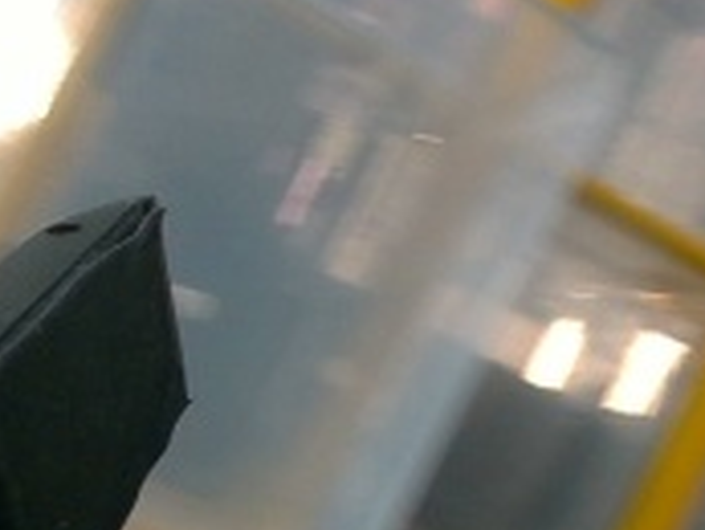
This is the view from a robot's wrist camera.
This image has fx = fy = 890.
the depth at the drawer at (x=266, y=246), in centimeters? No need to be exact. 22 cm, roughly.
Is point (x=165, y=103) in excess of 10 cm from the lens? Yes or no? Yes.
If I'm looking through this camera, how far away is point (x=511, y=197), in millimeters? I'd estimate 230 mm.
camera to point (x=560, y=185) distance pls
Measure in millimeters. About 232 mm from the camera.
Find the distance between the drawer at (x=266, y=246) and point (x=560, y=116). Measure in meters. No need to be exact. 0.08 m
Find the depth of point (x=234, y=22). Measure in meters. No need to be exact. Its depth is about 0.22 m.
